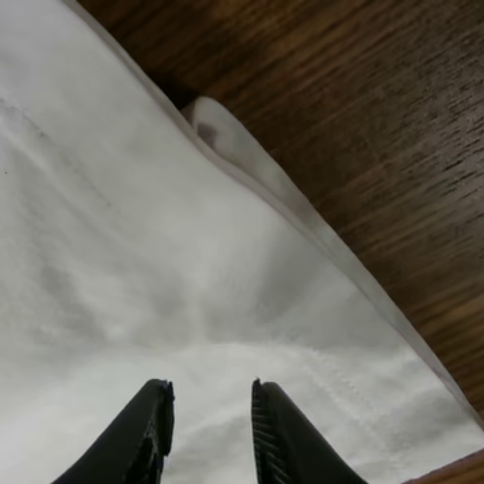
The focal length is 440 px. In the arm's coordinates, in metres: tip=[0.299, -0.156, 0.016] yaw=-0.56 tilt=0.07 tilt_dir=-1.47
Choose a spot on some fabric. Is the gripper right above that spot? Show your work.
Fabric: at (45, 260)
Where the gripper would land: (208, 328)
Offset right in the picture ≈ -0.040 m
Offset up in the picture ≈ 0.021 m
Picture right, in the arm's axes = (cos(yaw), sin(yaw)) = (cos(-0.56), sin(-0.56)) = (0.847, -0.531)
Picture up, in the arm's axes = (-sin(yaw), cos(yaw)) = (0.531, 0.847)
Move = offset right * picture right + offset up * picture up = -0.040 * (0.847, -0.531) + 0.021 * (0.531, 0.847) = (-0.023, 0.039) m
Target = tip + move = (0.299, -0.156) + (-0.023, 0.039) = (0.276, -0.117) m
Distance to move = sqrt((-0.023)^2 + 0.039^2) = 0.045 m
Lined up (within 0.02 m)? 0.045 >= 0.02, so no
